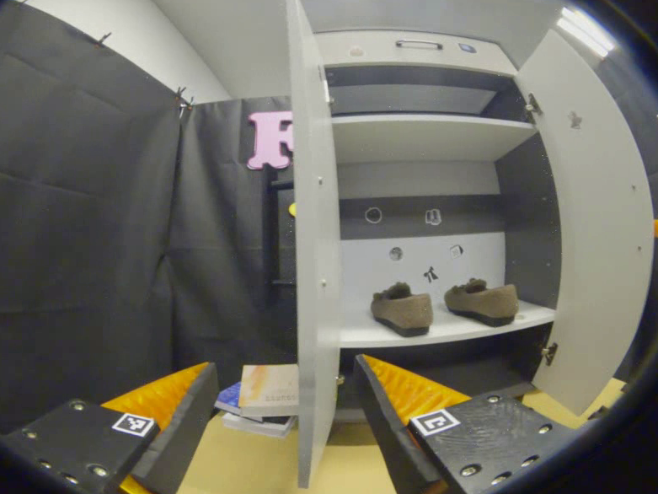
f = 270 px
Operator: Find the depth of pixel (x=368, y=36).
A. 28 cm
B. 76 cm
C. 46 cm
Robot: C. 46 cm
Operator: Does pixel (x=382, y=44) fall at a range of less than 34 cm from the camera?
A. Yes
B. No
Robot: B. No
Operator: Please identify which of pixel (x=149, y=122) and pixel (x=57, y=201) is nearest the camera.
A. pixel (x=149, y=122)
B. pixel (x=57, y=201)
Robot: B. pixel (x=57, y=201)
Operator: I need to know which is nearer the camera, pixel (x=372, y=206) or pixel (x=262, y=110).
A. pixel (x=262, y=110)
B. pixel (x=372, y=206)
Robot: B. pixel (x=372, y=206)
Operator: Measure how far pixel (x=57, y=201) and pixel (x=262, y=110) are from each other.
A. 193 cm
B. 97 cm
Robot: B. 97 cm
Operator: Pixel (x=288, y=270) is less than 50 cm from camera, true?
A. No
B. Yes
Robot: A. No
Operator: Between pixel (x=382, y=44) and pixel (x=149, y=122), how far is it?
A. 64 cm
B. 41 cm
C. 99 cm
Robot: C. 99 cm
